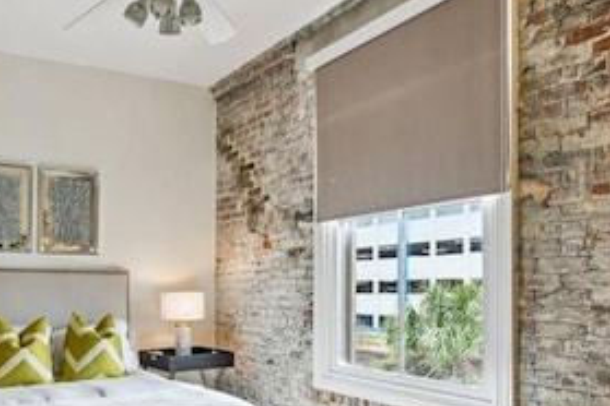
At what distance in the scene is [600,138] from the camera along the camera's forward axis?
2.80 m

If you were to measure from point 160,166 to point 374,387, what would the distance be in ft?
8.15

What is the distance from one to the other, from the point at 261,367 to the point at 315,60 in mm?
2206

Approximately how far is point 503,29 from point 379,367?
188 cm

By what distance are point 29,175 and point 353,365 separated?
8.67ft

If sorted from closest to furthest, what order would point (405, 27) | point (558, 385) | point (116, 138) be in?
1. point (558, 385)
2. point (405, 27)
3. point (116, 138)

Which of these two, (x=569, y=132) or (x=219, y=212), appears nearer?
(x=569, y=132)

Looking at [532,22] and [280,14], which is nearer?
[532,22]

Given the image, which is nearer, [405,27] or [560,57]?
[560,57]

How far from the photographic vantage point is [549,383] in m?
2.79

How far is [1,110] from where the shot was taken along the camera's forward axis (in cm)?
402

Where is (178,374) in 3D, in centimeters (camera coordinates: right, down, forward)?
(-102, 139, 454)

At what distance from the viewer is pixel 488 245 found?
10.3ft

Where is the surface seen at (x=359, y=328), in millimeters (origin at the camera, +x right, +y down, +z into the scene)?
(323, 815, 3845)

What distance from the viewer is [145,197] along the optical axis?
4.69 m

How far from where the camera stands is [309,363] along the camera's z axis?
3.99 m

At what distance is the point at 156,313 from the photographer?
4.61 metres

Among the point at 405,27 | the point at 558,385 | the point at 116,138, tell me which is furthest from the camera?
the point at 116,138

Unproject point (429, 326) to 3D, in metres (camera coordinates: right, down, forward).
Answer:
(0.66, 0.70, 3.44)

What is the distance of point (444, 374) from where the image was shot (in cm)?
330

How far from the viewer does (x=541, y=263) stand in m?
2.90

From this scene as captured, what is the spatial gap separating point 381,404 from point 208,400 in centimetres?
119

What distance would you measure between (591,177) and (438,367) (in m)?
1.20
